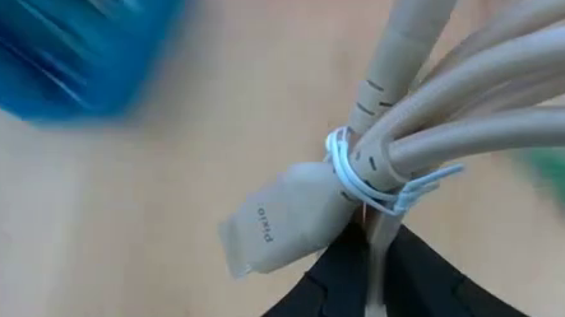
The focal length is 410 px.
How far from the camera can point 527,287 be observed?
24.1cm

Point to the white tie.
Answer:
(344, 167)

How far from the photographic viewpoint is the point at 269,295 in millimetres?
254

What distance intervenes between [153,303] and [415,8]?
241 millimetres

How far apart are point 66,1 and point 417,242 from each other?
0.842ft

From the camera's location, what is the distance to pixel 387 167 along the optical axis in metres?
0.08

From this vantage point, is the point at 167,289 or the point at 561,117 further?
the point at 167,289

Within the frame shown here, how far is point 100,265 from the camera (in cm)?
26.4

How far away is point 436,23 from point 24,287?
28.6 centimetres

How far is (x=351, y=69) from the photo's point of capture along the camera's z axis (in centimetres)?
25.3

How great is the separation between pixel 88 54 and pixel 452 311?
262 millimetres

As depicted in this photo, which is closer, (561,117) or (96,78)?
(561,117)

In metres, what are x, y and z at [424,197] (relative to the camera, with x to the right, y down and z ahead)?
(0.088, 0.025, 0.247)

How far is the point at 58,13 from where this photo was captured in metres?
0.26

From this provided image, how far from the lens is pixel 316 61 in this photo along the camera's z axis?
0.26 metres

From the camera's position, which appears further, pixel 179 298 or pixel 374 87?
pixel 179 298

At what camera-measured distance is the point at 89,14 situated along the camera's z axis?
0.856 ft

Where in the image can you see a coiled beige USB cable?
(532, 78)

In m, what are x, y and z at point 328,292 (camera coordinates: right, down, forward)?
(0.008, 0.022, 0.067)
